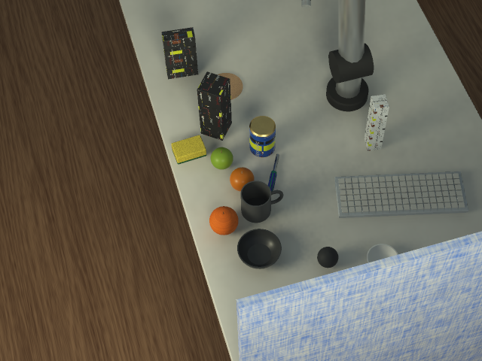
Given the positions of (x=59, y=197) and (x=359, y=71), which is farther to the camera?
(x=59, y=197)

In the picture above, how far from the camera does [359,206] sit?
2.61 metres

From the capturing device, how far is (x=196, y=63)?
284.5 centimetres

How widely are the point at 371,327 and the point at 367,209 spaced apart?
0.55 m

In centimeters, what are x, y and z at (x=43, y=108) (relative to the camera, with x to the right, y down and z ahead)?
(-79.5, -28.9, 379.5)

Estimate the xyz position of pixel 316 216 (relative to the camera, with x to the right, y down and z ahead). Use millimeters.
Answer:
(210, 99, 2613)

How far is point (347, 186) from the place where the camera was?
264.3cm

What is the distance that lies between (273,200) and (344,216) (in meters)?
0.20

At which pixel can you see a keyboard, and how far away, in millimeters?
[401,195], 2629 millimeters

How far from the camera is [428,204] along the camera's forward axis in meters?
2.61

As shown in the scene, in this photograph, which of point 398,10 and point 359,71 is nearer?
point 359,71

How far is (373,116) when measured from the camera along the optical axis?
2.59 m

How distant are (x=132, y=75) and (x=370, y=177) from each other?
1.52 m

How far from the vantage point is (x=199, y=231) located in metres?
2.59

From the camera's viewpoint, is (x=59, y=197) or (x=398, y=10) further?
(x=59, y=197)

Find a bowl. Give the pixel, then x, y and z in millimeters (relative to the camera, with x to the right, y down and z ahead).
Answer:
(259, 248), at (50, 185, 2557)

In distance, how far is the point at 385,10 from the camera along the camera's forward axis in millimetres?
3021

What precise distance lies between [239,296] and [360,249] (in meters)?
0.36

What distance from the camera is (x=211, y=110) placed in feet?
8.70
